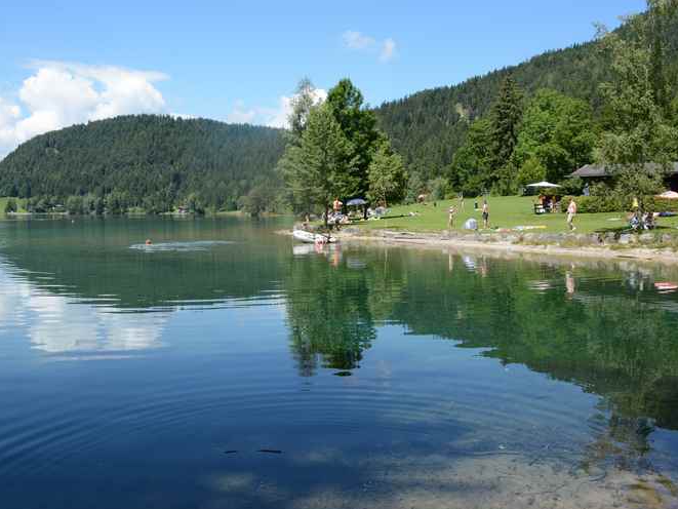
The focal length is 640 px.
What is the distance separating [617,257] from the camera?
4123cm

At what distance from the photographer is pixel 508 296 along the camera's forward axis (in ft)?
87.7

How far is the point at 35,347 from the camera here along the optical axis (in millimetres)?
18952

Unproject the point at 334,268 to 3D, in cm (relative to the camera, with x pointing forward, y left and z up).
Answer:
(4062, 25, -88)

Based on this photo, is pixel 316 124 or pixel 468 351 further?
pixel 316 124

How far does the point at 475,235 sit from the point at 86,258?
104 feet

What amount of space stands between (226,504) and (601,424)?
6765 millimetres

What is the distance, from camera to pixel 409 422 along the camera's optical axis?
458 inches

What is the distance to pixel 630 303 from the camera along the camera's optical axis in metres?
24.5

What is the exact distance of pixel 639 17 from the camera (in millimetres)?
39929

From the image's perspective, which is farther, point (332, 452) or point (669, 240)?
point (669, 240)

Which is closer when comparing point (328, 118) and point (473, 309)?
point (473, 309)

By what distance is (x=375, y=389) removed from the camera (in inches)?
538

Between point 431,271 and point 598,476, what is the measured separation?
28359 mm

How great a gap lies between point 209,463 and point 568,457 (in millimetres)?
5523

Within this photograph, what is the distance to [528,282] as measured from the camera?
101ft

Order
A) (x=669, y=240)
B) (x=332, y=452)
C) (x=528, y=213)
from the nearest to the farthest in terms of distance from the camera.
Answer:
1. (x=332, y=452)
2. (x=669, y=240)
3. (x=528, y=213)

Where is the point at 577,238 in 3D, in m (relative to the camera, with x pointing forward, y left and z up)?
(45.30, -17.07, 1.13)

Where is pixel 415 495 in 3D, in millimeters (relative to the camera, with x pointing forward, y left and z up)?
(8573, -1034, -3229)

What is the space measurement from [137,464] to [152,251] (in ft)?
158

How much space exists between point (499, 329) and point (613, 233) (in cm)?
2780

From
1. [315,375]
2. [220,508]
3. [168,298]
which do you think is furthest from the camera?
[168,298]

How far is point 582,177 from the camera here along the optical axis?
73.4 metres
